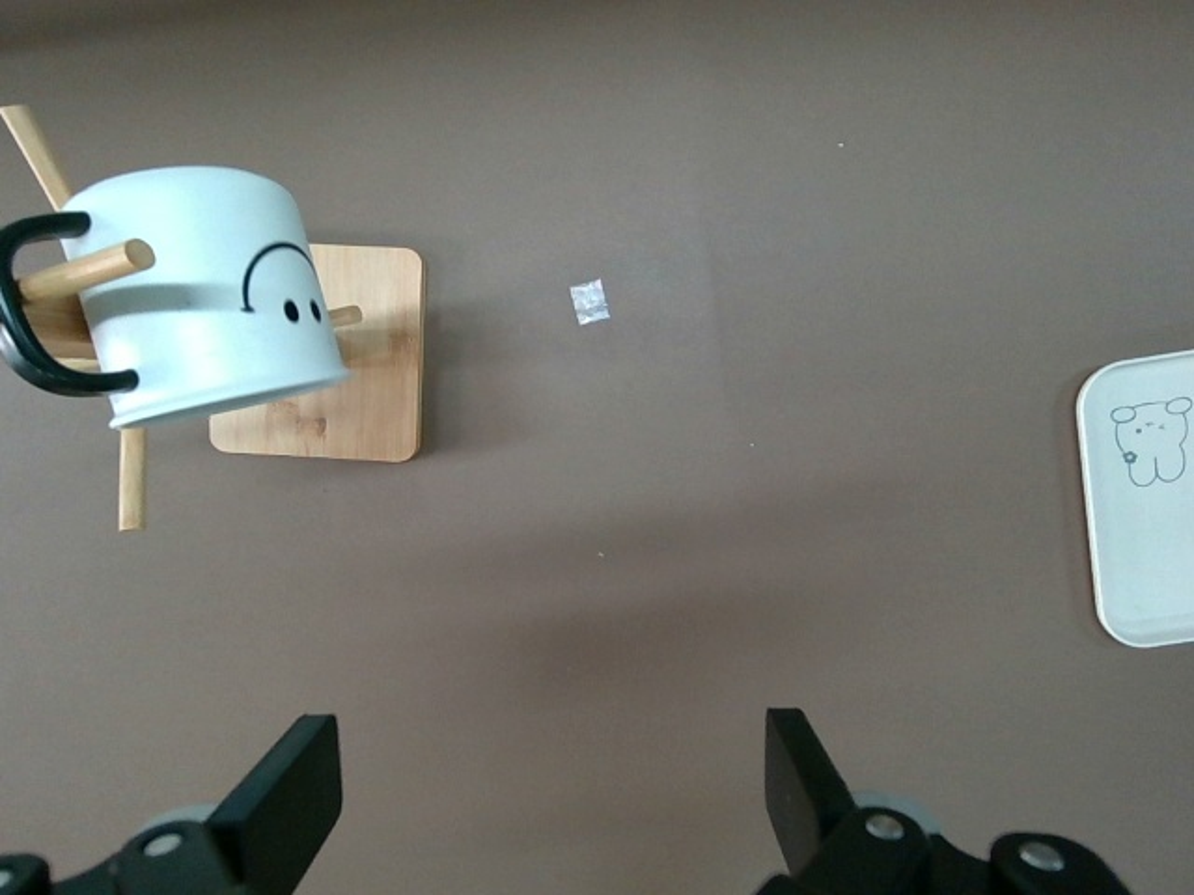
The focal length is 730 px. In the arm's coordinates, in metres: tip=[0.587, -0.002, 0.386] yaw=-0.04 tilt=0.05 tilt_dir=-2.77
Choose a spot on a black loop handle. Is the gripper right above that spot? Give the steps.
Black loop handle: pixel (27, 355)
Going straight down, the gripper lands at: (612, 482)
Gap right in the image ≈ -0.176 m
Gap up in the image ≈ 0.090 m
Image right, in the arm's axes = (cos(yaw), sin(yaw)) = (cos(-0.04), sin(-0.04)) = (0.999, -0.040)
Image up, in the arm's axes = (-sin(yaw), cos(yaw)) = (0.040, 0.999)
Move = gap right × image right + gap up × image up = -0.176 × (0.999, -0.040) + 0.090 × (0.040, 0.999) = (-0.172, 0.097) m
New position = tip + move = (0.587, -0.002) + (-0.172, 0.097) = (0.415, 0.095) m
Distance to move = √((-0.172)² + 0.097²) = 0.197 m
Lined up (within 0.02 m)? 0.197 ≥ 0.02, so no
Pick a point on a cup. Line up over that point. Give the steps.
Cup: pixel (217, 330)
Going straight down, the gripper lands at: (612, 482)
Gap right in the image ≈ -0.131 m
Gap up in the image ≈ 0.099 m
Image right, in the arm's axes = (cos(yaw), sin(yaw)) = (cos(-0.04), sin(-0.04)) = (0.999, -0.040)
Image up, in the arm's axes = (-sin(yaw), cos(yaw)) = (0.040, 0.999)
Move = gap right × image right + gap up × image up = -0.131 × (0.999, -0.040) + 0.099 × (0.040, 0.999) = (-0.127, 0.104) m
New position = tip + move = (0.587, -0.002) + (-0.127, 0.104) = (0.460, 0.102) m
Distance to move = √((-0.127)² + 0.104²) = 0.164 m
Already lined up (within 0.02 m)? 0.164 ≥ 0.02, so no
